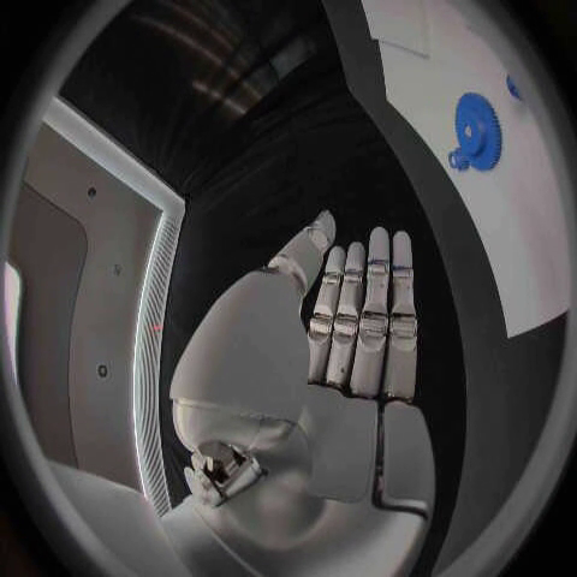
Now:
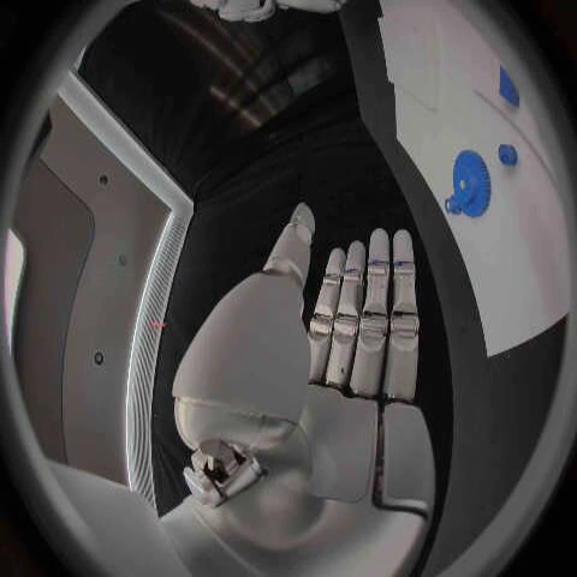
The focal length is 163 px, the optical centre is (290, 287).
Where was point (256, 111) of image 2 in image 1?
[240, 98]
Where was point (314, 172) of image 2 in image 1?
[304, 153]
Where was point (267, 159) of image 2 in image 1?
[255, 146]
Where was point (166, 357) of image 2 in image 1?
[167, 360]
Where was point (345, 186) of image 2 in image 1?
[337, 164]
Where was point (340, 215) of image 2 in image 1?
[334, 195]
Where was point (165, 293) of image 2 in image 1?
[163, 297]
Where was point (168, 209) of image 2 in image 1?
[160, 211]
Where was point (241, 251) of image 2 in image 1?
[233, 244]
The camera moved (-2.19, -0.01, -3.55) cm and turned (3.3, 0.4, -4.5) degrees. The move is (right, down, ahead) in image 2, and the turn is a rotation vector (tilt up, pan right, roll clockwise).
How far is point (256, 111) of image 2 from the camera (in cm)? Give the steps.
Match in image 1: (240, 98)
Lens distortion: too large to triangulate
Depth by eye ≈ 79.4 cm
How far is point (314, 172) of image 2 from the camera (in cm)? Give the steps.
Match in image 1: (304, 153)
Lens distortion: too large to triangulate
Depth by eye ≈ 74.6 cm
